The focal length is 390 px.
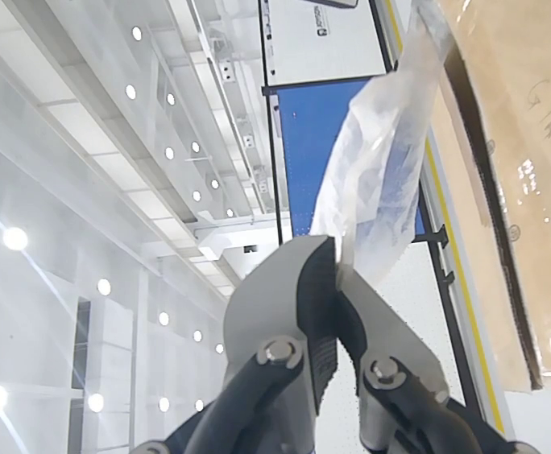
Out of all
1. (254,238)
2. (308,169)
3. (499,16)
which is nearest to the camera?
(499,16)

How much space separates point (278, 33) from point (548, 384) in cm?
363.9

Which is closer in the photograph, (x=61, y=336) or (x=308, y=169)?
(x=308, y=169)

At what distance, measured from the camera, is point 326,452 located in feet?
6.667

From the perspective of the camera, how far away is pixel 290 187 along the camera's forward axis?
9.149 ft

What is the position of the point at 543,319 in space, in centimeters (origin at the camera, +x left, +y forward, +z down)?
(-13.8, 17.7, 4.7)

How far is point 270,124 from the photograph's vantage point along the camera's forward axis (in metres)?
3.061

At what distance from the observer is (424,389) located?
7.8 centimetres

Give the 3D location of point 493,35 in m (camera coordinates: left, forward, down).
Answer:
(-0.133, 0.229, -0.119)

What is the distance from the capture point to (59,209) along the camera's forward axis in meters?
5.728

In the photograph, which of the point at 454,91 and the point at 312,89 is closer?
the point at 454,91

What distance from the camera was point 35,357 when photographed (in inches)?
194.09

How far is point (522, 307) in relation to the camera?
0.660ft

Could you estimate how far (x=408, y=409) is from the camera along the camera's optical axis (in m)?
0.073

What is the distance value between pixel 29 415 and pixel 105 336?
4.402 feet

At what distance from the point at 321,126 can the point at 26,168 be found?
4.315 metres

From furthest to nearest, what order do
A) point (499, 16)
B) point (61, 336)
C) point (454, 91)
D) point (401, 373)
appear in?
point (61, 336) → point (454, 91) → point (499, 16) → point (401, 373)

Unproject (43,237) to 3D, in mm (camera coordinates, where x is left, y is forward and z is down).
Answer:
(3013, 5430, 154)

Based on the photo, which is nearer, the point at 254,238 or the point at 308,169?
the point at 308,169

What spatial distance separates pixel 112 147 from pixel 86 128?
427mm

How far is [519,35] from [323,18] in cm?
361.3

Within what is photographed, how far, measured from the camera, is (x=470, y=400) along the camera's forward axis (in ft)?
6.658

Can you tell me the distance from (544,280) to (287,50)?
3.453m
